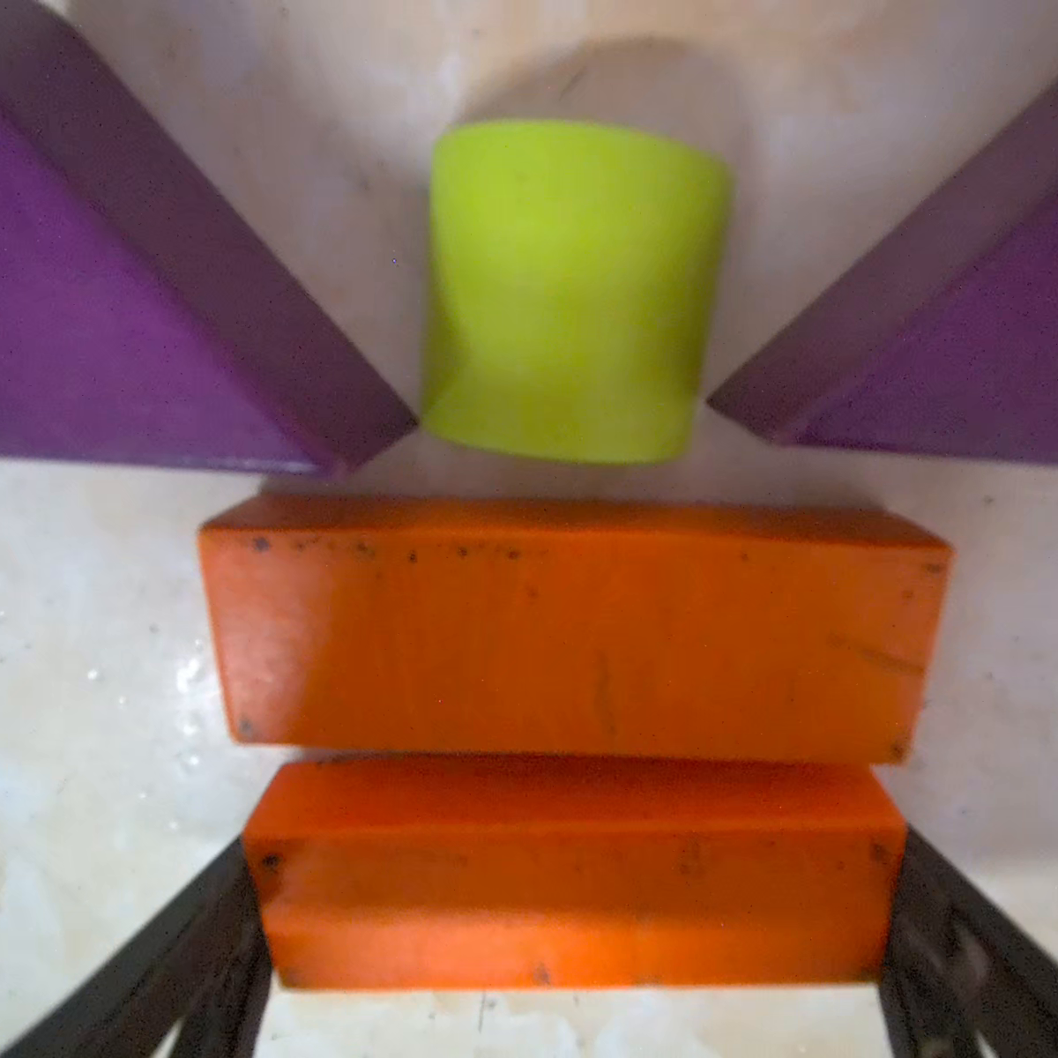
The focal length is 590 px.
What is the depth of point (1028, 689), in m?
0.09
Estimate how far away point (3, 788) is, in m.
0.10
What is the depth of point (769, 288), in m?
0.08
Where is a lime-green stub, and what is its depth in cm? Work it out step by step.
Position in the image: (567, 294)
Edge pixels: (428, 278), (714, 305)
Size in pixels = √((714 − 428)² + (305 − 278)²) = 287 px
Physical size ≈ 3.3 cm
Depth = focal length × physical size / size in pixels = 590 × 3.3 / 287 = 6.8 cm
